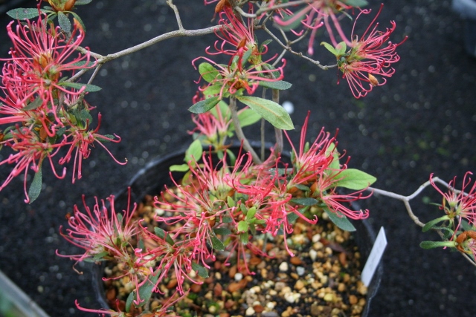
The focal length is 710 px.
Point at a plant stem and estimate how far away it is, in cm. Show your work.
Pixel: (241, 131)
Endpoints: (230, 97), (256, 163)
Size in pixels = sqrt((256 - 230)^2 + (163 - 97)^2) = 71 px
Physical size ≈ 3.9 cm
Depth = focal length * physical size / size in pixels = 710 * 3.9 / 71 = 39.0 cm
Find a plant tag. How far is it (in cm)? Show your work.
Pixel: (374, 257)
Endpoints: (364, 284), (383, 227)
Size in pixels = sqrt((383 - 364)^2 + (284 - 227)^2) = 60 px
Physical size ≈ 3.4 cm
Depth = focal length * physical size / size in pixels = 710 * 3.4 / 60 = 40.2 cm
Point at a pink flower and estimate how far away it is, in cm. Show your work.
Pixel: (369, 58)
Endpoints: (354, 96), (382, 4)
Size in pixels = sqrt((382 - 354)^2 + (96 - 4)^2) = 96 px
Physical size ≈ 4.7 cm
Depth = focal length * physical size / size in pixels = 710 * 4.7 / 96 = 34.8 cm
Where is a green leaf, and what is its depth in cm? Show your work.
Pixel: (268, 111)
Endpoints: (236, 96), (294, 127)
Size in pixels = sqrt((294 - 236)^2 + (127 - 96)^2) = 66 px
Physical size ≈ 3.0 cm
Depth = focal length * physical size / size in pixels = 710 * 3.0 / 66 = 32.3 cm
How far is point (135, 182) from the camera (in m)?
0.461
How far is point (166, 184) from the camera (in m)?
0.484
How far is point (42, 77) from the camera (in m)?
0.315
